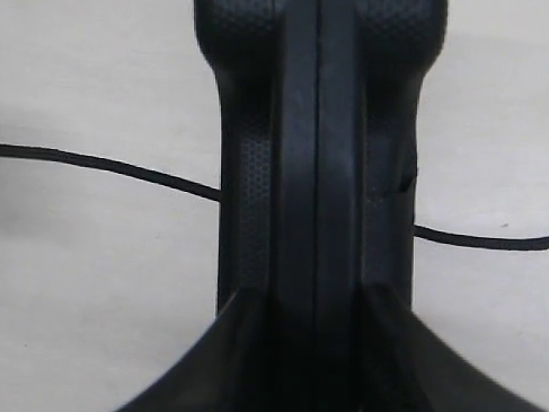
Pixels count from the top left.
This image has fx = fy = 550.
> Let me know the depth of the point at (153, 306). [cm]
33.5 centimetres from the camera.
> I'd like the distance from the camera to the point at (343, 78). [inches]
The camera is 4.6 inches from the point at (343, 78).
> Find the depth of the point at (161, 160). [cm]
That's 33.7 centimetres.
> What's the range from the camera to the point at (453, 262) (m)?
About 0.317 metres from the camera.
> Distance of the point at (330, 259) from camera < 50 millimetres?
No.
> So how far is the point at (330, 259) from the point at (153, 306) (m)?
Straight line: 0.240 metres.
